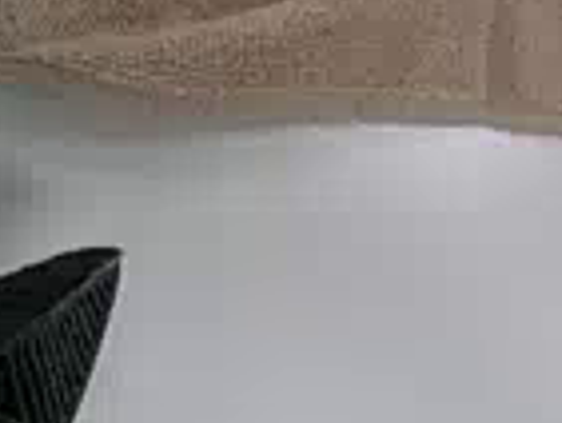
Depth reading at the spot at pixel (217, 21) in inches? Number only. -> 9.8
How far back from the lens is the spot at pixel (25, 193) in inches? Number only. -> 8.8
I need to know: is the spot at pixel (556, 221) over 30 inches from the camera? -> nope
